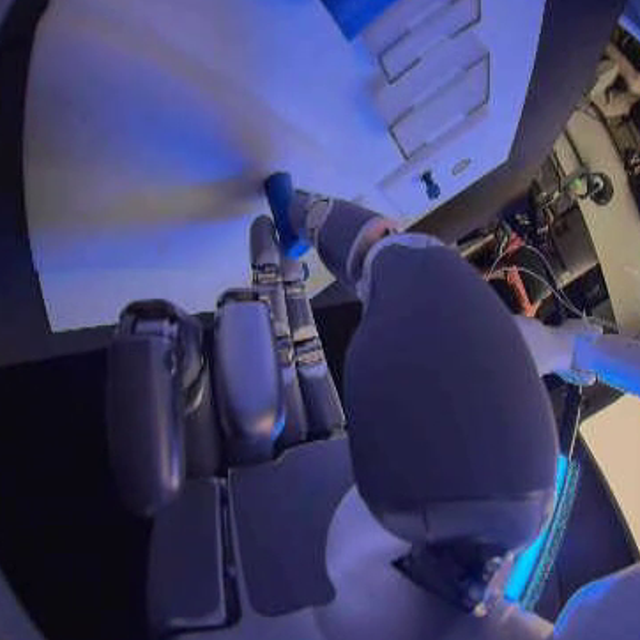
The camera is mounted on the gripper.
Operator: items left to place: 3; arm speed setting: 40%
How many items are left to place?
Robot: 3 items
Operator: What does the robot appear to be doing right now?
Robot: It seems to be picking up or placing a small blue object over a pale surface.
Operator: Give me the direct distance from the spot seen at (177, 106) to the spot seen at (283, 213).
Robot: It's about 6.6 centimeters.
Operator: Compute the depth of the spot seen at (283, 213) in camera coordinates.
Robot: Roughly 12.0 centimeters.
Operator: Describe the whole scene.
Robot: A dark robotic hand with jointed fingers pinches a small blue object above a pale, blue-lit surface. The surface has some outlined rectangular shapes and a small dark blue item near its edge. Wires and other cluttered equipment are visible off to the right.
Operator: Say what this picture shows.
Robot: A robotic hand holds a small blue object between its fingertips over a pale surface lit in blue, with cables and clutter to the right.
